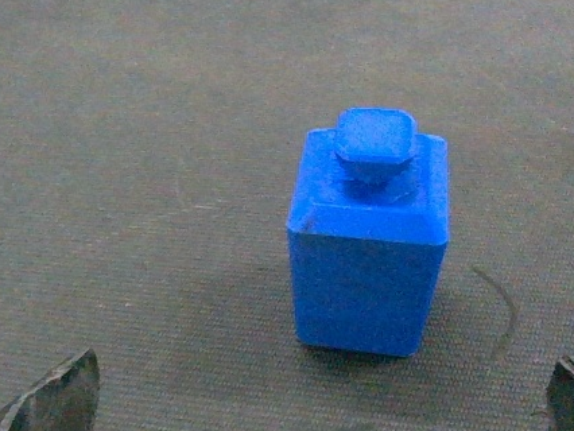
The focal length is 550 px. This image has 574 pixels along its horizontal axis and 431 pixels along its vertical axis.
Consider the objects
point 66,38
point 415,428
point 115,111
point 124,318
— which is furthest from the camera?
point 66,38

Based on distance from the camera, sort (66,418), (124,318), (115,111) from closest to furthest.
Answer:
(66,418) < (124,318) < (115,111)

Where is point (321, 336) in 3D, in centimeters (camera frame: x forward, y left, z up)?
(19.8, -1.2, -4.4)

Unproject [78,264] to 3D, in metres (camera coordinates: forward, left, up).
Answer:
(0.247, 0.096, -0.023)

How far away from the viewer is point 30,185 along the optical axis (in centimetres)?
28.8

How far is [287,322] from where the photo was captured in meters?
0.219

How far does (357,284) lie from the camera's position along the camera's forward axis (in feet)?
0.563

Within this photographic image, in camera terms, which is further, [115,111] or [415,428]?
[115,111]

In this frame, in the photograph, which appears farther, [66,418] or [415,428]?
[415,428]

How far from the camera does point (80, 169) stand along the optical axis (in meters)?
0.295

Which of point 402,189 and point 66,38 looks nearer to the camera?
point 402,189

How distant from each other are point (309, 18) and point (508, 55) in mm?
137

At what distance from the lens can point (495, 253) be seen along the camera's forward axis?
0.238m

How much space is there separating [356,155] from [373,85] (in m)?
0.194

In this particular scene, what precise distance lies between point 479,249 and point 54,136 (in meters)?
0.239

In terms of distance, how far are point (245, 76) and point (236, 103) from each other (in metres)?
0.029

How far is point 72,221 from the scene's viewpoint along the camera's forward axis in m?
0.267

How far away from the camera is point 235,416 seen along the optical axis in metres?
0.194

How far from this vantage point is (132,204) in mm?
273

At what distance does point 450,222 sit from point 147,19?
282mm

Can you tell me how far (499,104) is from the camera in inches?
12.32

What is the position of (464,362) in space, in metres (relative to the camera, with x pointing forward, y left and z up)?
(0.203, -0.067, -0.056)
